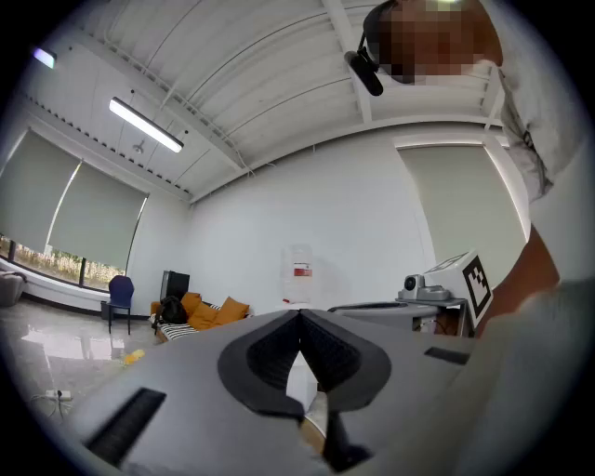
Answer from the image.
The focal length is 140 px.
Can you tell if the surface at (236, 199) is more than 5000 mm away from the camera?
no
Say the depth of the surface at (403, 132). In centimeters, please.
127.2
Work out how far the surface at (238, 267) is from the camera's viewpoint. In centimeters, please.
172.6
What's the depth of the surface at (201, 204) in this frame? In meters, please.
2.964
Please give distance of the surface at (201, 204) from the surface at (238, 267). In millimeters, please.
2334
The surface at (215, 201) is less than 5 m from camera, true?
yes
